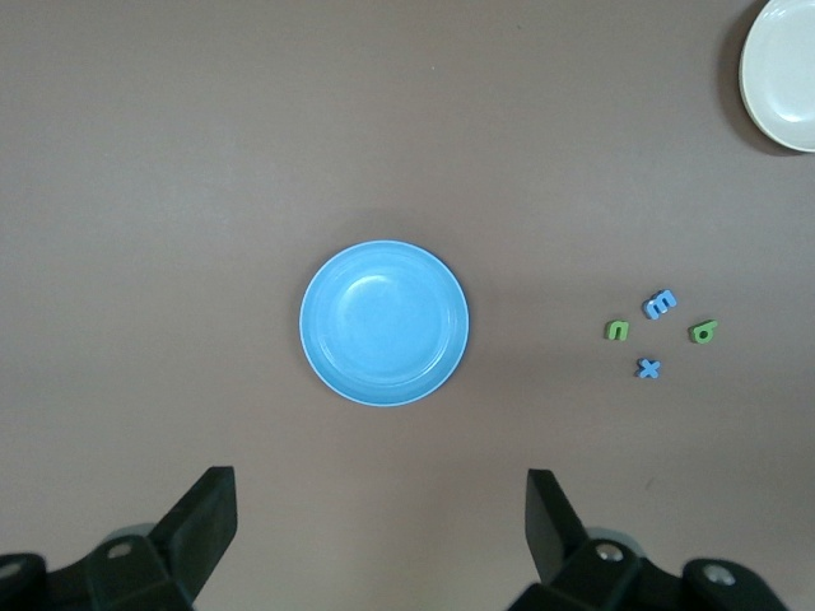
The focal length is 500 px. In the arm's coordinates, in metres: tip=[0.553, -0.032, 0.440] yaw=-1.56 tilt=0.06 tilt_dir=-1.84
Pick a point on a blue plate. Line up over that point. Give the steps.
Blue plate: pixel (383, 312)
Spot straight below the gripper: (382, 324)
Gap right in the picture ~ 0.001 m
Gap up in the picture ~ 0.015 m
Picture right, in the arm's axes = (cos(yaw), sin(yaw)) = (cos(-1.56), sin(-1.56)) = (0.011, -1.000)
Picture up, in the arm's axes = (-sin(yaw), cos(yaw)) = (1.000, 0.011)
Move = gap right * picture right + gap up * picture up = 0.001 * (0.011, -1.000) + 0.015 * (1.000, 0.011) = (0.015, -0.001) m
Goal = tip + move = (0.553, -0.032) + (0.015, -0.001) = (0.568, -0.033) m
Length of the move = sqrt(0.015**2 + (-0.001)**2) = 0.015 m
Already lined up (within 0.02 m)? 0.015 < 0.02, so yes
